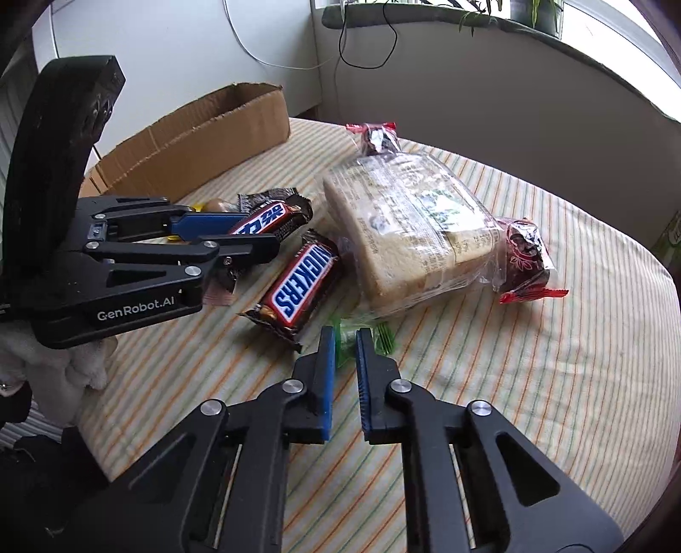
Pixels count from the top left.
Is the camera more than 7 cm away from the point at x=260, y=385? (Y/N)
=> Y
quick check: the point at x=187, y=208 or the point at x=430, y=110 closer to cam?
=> point at x=187, y=208
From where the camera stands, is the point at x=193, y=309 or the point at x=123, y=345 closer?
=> point at x=193, y=309
